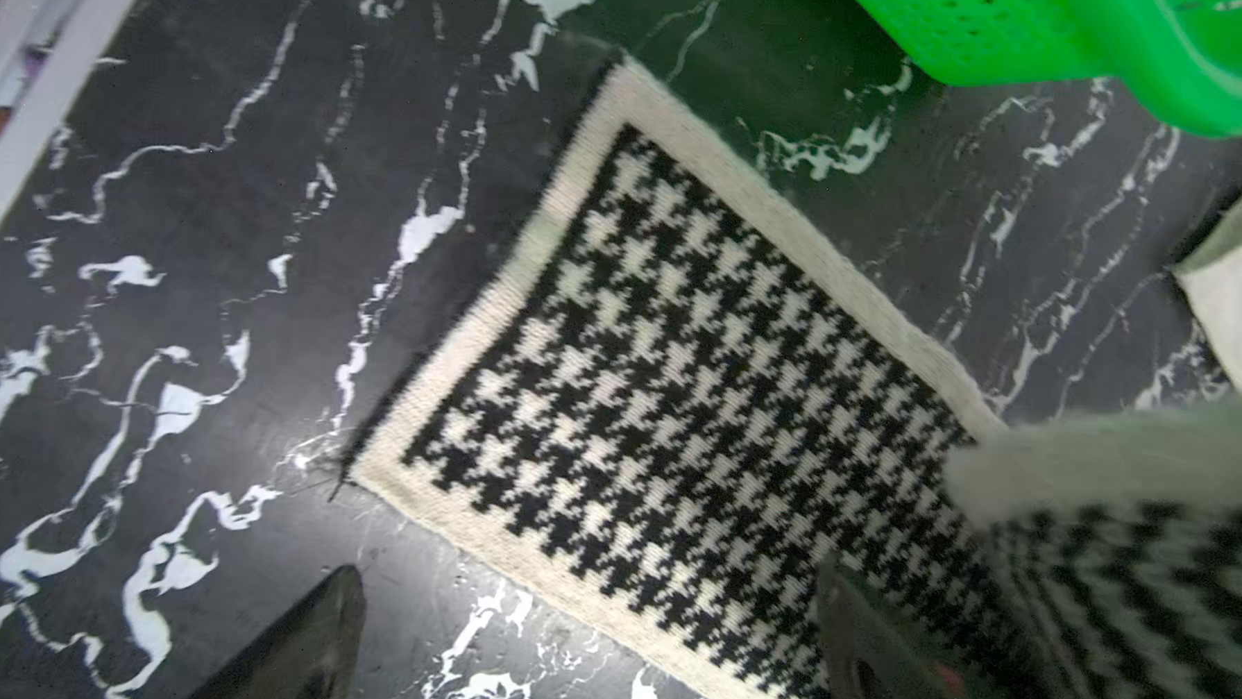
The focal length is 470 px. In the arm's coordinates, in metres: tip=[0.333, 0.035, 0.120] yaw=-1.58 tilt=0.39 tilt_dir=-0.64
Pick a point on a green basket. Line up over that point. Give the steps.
Green basket: at (1023, 0)
Where the gripper would land: (539, 416)
Gap right in the image ≈ 0.140 m
Gap up in the image ≈ 0.132 m
Image right, in the arm's axes = (cos(yaw), sin(yaw)) = (cos(-1.58), sin(-1.58)) = (-0.009, -1.000)
Image up, in the arm's axes = (-sin(yaw), cos(yaw)) = (1.000, -0.009)
Move = gap right × image right + gap up × image up = 0.140 × (-0.009, -1.000) + 0.132 × (1.000, -0.009) = (0.131, -0.141) m
New position = tip + move = (0.333, 0.035) + (0.131, -0.141) = (0.464, -0.106) m
Distance to move = √(0.131² + (-0.141)²) = 0.192 m
Lined up before the move (within 0.02 m)? 0.192 ≥ 0.02, so no
